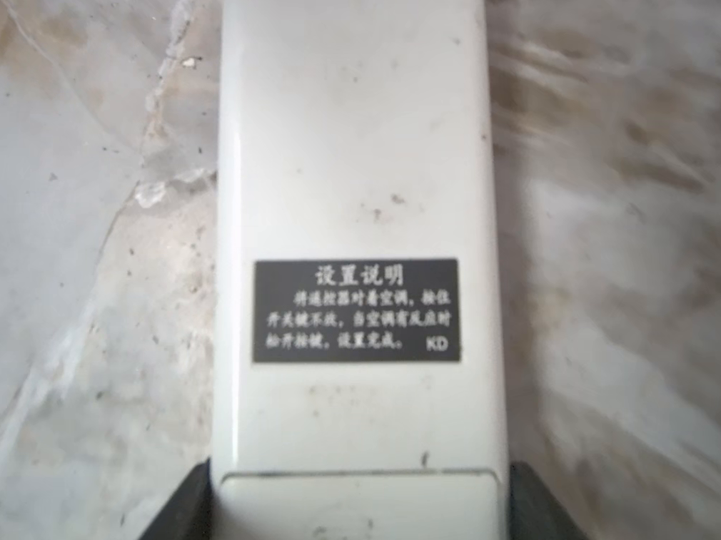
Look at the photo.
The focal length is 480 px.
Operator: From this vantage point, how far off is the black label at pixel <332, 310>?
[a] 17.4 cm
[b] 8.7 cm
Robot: [b]
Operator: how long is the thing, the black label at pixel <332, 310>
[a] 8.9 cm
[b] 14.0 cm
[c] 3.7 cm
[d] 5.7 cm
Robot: [c]
